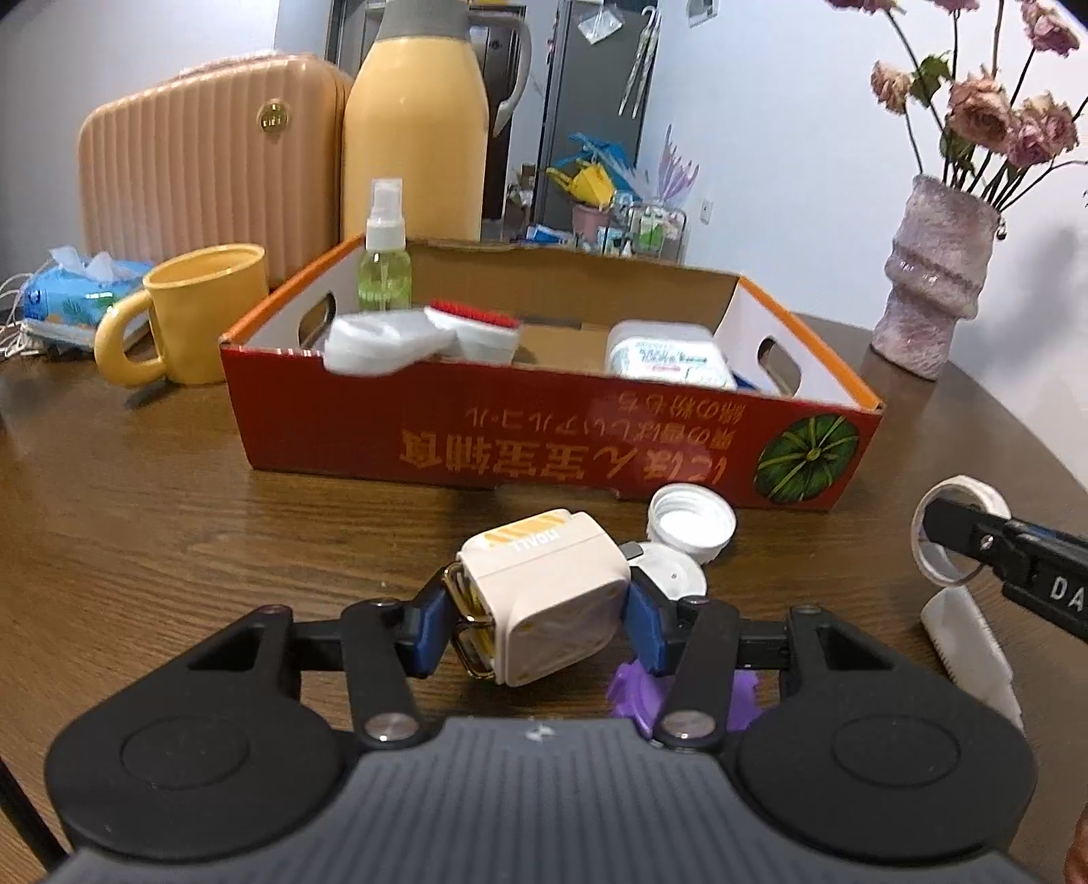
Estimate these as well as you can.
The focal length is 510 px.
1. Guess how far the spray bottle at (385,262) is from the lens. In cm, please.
25.9
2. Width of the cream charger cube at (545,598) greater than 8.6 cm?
No.
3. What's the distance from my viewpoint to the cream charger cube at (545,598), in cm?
12.0
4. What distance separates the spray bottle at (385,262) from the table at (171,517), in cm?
17.6
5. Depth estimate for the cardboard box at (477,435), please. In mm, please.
219
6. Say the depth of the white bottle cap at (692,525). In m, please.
0.220
